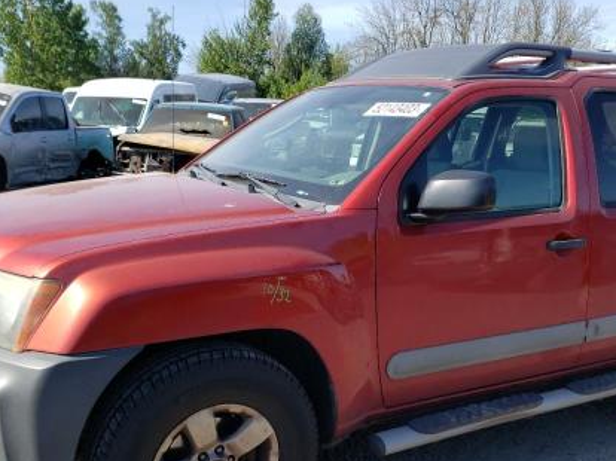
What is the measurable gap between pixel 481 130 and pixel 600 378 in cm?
144

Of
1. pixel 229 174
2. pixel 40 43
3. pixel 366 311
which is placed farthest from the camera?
pixel 40 43

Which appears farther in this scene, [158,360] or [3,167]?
[3,167]

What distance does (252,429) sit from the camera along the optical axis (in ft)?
8.97

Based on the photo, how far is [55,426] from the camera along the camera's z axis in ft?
7.87

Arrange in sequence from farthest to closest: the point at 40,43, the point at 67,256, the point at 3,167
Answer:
the point at 40,43 > the point at 3,167 > the point at 67,256

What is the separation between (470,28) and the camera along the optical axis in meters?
37.1

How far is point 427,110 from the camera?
3.29 metres

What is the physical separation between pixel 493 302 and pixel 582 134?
101 centimetres

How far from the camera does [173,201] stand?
10.3ft

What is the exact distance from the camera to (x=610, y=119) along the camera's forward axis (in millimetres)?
3834

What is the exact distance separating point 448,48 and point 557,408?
190 centimetres

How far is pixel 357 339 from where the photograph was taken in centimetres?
294

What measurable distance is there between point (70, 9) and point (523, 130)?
41713 millimetres

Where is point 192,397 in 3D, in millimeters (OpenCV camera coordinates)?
(-396, 575, 2589)

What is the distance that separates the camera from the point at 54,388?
7.76ft

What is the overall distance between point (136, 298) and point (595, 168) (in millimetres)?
2340

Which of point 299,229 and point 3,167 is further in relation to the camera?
point 3,167

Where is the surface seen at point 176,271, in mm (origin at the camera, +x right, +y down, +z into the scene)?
(-441, 138, 2555)

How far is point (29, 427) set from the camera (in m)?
2.38

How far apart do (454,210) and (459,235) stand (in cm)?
18

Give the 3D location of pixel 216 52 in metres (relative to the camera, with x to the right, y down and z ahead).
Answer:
(-5.16, -10.05, 43.93)

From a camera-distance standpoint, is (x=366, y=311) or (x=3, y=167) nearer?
(x=366, y=311)
